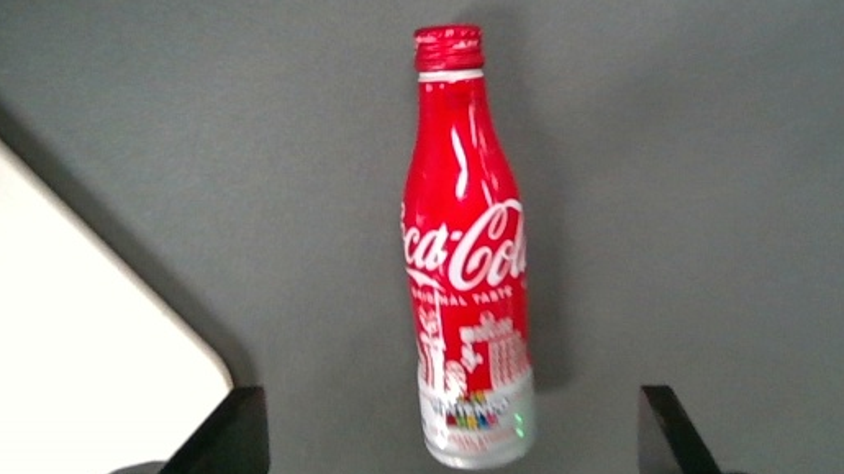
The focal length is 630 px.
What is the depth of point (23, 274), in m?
0.30
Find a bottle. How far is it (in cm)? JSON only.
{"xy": [462, 209], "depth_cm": 23.9}
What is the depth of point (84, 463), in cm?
32.3
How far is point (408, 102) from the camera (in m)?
0.29
